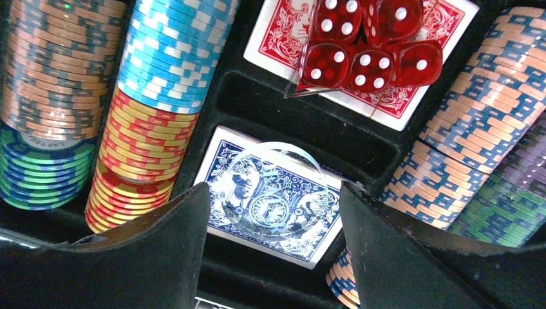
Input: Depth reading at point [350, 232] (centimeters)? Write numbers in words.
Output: Twelve centimetres.
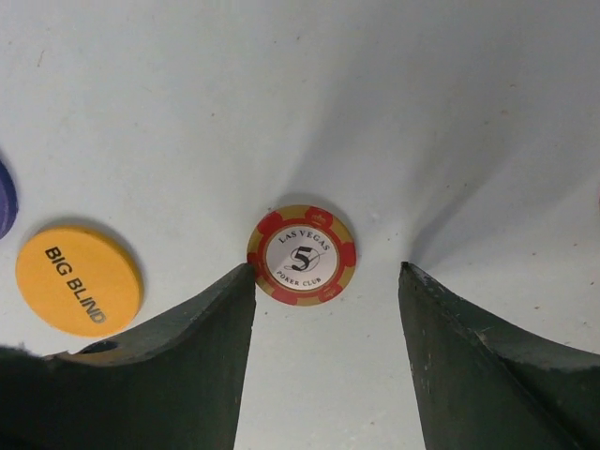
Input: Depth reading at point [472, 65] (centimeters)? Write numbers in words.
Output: Twelve centimetres.
